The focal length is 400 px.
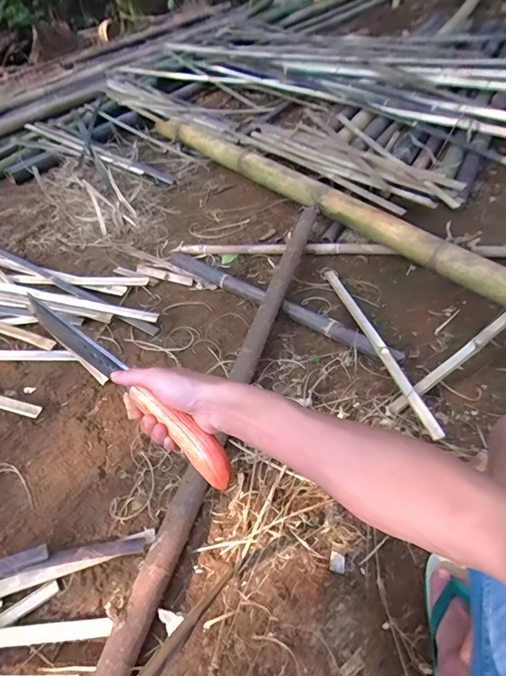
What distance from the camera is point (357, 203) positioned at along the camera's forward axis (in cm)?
135.4

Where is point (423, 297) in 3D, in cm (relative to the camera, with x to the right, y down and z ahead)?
(53.7, -12.6, 126.4)

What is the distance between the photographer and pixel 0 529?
0.858 metres

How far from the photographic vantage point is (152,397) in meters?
0.439

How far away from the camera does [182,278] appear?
1.361 meters

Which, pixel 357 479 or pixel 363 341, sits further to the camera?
pixel 363 341

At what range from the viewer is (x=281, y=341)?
116.7 cm

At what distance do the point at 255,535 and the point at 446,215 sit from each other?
1249mm

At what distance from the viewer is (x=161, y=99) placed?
230.5 centimetres

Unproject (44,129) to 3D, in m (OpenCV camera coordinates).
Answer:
(-1.121, -1.121, 2.166)

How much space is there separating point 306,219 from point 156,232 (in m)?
0.588

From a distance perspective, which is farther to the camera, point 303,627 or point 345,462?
point 303,627

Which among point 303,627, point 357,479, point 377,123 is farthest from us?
point 377,123

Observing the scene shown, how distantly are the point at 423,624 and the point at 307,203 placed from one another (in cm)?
128.5

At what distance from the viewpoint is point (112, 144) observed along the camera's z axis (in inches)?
77.42

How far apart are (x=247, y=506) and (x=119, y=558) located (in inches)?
10.72

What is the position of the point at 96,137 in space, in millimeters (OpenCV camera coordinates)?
(-787, -1008, 2033)

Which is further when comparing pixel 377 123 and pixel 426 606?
pixel 377 123

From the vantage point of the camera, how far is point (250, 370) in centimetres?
102.6

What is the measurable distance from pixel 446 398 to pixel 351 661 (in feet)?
2.001

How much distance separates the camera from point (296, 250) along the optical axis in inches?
50.75

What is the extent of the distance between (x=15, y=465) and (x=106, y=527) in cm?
28.9

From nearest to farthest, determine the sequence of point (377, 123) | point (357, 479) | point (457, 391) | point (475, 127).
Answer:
1. point (357, 479)
2. point (457, 391)
3. point (475, 127)
4. point (377, 123)
